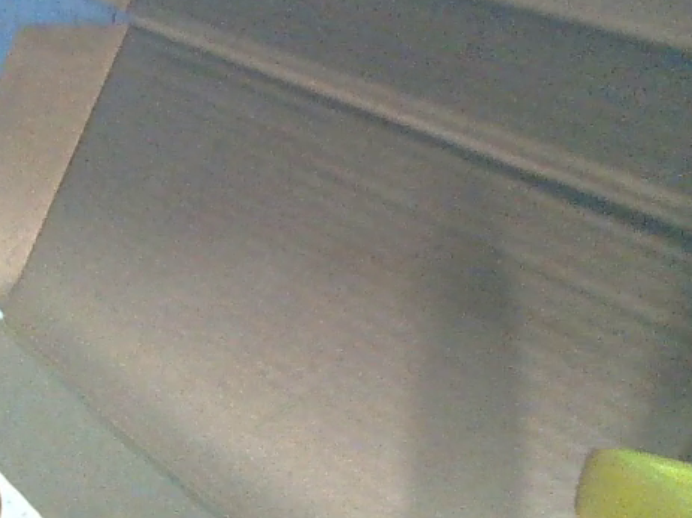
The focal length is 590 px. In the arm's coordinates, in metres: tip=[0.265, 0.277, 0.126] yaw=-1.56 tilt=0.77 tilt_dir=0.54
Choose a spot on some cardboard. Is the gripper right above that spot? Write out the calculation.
Cardboard: pixel (350, 244)
Going straight down, the gripper lands at: (436, 423)
Offset right in the image ≈ -0.027 m
Offset up in the image ≈ 0.063 m
Image right, in the arm's axes = (cos(yaw), sin(yaw)) = (cos(-1.56), sin(-1.56)) = (0.011, -1.000)
Image up, in the arm's axes = (-sin(yaw), cos(yaw)) = (1.000, 0.011)
Move = offset right × image right + offset up × image up = -0.027 × (0.011, -1.000) + 0.063 × (1.000, 0.011) = (0.063, 0.028) m
Goal = tip + move = (0.265, 0.277) + (0.063, 0.028) = (0.328, 0.305) m
Distance to move = √(0.063² + 0.028²) = 0.069 m
Lined up (within 0.02 m)? 0.069 ≥ 0.02, so no
